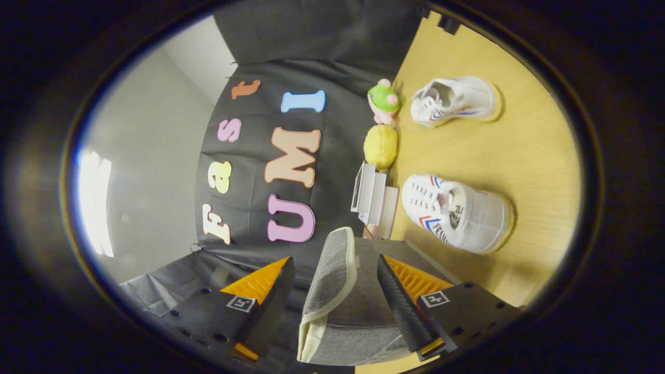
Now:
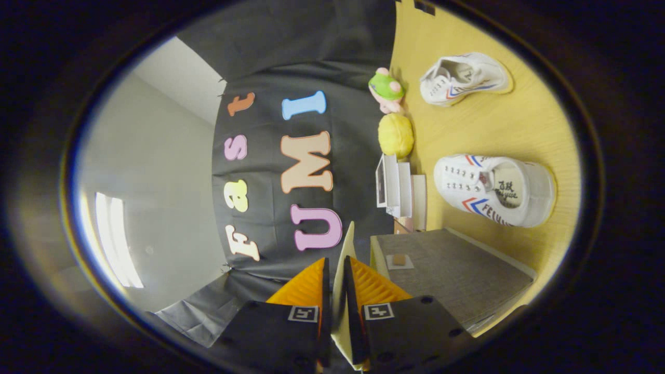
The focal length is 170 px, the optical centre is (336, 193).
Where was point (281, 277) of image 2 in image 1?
[247, 264]
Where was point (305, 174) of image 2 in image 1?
[289, 168]
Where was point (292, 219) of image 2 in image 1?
[268, 209]
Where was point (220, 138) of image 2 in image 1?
[217, 119]
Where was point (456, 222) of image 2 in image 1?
[415, 236]
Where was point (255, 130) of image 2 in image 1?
[251, 117]
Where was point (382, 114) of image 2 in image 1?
[374, 124]
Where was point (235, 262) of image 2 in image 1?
[206, 242]
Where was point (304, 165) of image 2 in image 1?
[290, 159]
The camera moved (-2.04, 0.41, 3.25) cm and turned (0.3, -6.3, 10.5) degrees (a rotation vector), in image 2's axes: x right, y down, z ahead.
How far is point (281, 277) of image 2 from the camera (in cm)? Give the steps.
In image 1: (247, 264)
Lens distortion: too large to triangulate
Depth by eye ≈ 112.1 cm
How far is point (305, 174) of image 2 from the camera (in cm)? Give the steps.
In image 1: (289, 168)
Lens distortion: small
With the camera's turn undone = (289, 168) rotated by (-0.3, 6.3, -10.5) degrees = (305, 177)
Shift in y = 177 − 174 = 3 px, too small to triangulate
Depth by eye ≈ 104.5 cm
